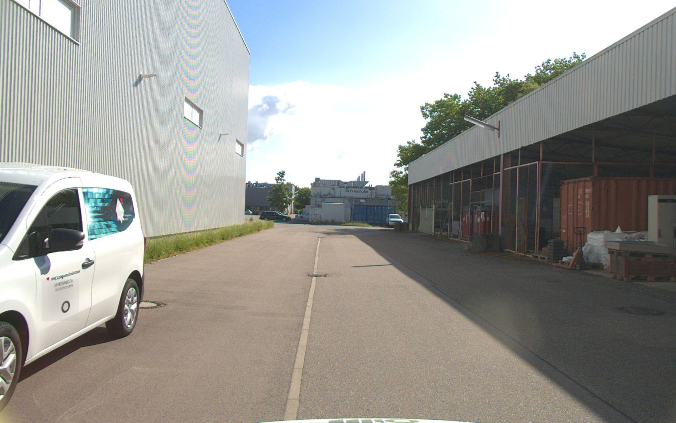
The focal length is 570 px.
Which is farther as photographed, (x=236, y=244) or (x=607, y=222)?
(x=236, y=244)

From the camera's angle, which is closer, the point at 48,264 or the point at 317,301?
the point at 48,264

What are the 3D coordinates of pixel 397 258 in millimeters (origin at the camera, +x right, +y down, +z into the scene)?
(1854, 1657, 19530)

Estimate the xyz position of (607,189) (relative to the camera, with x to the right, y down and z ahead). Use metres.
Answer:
(7.99, -0.54, 17.22)

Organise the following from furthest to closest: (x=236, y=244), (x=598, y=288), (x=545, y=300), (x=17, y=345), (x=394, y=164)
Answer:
(x=394, y=164) > (x=236, y=244) > (x=598, y=288) > (x=545, y=300) > (x=17, y=345)

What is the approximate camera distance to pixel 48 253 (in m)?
4.37

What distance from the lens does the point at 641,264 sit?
517 inches

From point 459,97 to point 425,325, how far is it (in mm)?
55212

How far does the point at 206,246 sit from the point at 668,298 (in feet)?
51.8

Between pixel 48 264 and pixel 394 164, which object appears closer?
pixel 48 264

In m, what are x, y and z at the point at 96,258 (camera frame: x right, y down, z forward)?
(-2.36, 0.46, 5.43)

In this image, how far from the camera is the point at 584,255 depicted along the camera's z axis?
52.2 ft

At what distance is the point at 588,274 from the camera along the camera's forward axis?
14.6m

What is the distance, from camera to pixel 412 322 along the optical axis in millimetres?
8030

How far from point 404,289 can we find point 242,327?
15.6 feet

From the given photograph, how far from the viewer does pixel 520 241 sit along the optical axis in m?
22.6

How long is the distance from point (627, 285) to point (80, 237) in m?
11.3

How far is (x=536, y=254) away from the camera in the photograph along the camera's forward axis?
19579 mm

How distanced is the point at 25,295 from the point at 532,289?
9.52 m

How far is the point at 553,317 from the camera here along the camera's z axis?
840 cm

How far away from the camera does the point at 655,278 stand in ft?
43.0

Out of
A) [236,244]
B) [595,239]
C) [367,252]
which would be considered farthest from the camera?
[236,244]

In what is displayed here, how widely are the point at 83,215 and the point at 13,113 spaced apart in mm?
8980
